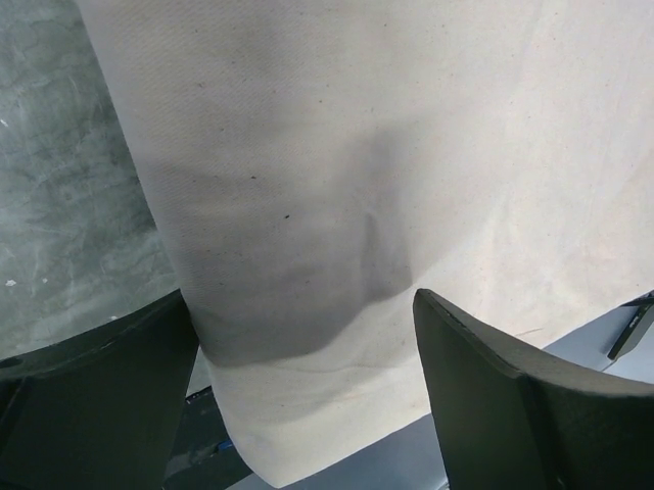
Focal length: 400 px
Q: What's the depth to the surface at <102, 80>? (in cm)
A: The surface at <102, 80> sits about 13.7 cm away.
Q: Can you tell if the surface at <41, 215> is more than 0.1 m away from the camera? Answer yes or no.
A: Yes.
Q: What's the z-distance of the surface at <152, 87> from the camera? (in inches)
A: The camera is 3.8 in from the surface at <152, 87>.
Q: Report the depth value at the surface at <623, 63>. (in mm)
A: The surface at <623, 63> sits about 180 mm away.
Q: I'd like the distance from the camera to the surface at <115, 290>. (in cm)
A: Somewhere near 18.2 cm.
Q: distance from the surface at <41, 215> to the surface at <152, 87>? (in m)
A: Approximately 0.088 m.
